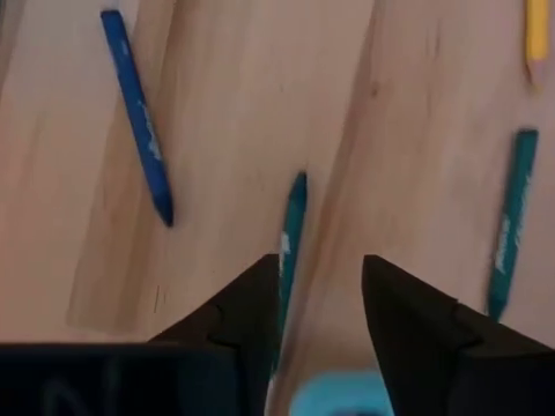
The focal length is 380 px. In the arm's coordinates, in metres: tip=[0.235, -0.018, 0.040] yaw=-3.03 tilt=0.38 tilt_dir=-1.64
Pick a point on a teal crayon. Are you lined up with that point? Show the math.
Teal crayon: at (526, 139)
Going straight down, the gripper lands at: (308, 258)
Offset right in the picture ≈ 0.096 m
Offset up in the picture ≈ 0.052 m
Picture right, in the arm's axes = (cos(yaw), sin(yaw)) = (cos(-3.03), sin(-3.03)) = (-0.994, -0.111)
Picture up, in the arm's axes = (-sin(yaw), cos(yaw)) = (0.111, -0.994)
Move = offset right × picture right + offset up × picture up = 0.096 × (-0.994, -0.111) + 0.052 × (0.111, -0.994) = (-0.090, -0.062) m
Target = tip + move = (0.235, -0.018) + (-0.090, -0.062) = (0.145, -0.080) m
Length of the move = √((-0.090)² + (-0.062)²) = 0.109 m
Lined up (within 0.02 m)? 0.109 ≥ 0.02, so no
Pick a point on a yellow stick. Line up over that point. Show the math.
Yellow stick: at (534, 53)
Going straight down, the gripper lands at: (308, 258)
Offset right in the picture ≈ 0.098 m
Offset up in the picture ≈ 0.089 m
Picture right, in the arm's axes = (cos(yaw), sin(yaw)) = (cos(-3.03), sin(-3.03)) = (-0.994, -0.111)
Picture up, in the arm's axes = (-sin(yaw), cos(yaw)) = (0.111, -0.994)
Move = offset right × picture right + offset up × picture up = 0.098 × (-0.994, -0.111) + 0.089 × (0.111, -0.994) = (-0.088, -0.099) m
Target = tip + move = (0.235, -0.018) + (-0.088, -0.099) = (0.147, -0.117) m
Length of the move = √((-0.088)² + (-0.099)²) = 0.132 m
Lined up already (within 0.02 m)? 0.132 ≥ 0.02, so no
